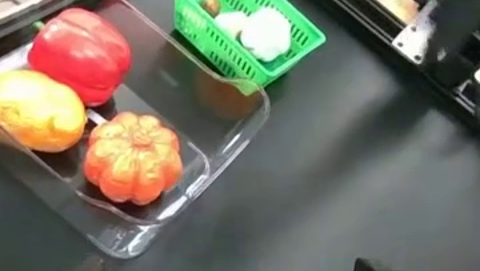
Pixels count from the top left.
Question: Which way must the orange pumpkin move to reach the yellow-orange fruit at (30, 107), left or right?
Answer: Left

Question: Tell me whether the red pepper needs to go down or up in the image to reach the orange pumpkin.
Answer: Down

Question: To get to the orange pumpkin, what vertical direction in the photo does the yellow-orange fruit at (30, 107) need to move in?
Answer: Down

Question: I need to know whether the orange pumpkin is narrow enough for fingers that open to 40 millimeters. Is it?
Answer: No

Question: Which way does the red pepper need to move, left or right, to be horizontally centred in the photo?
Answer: Right

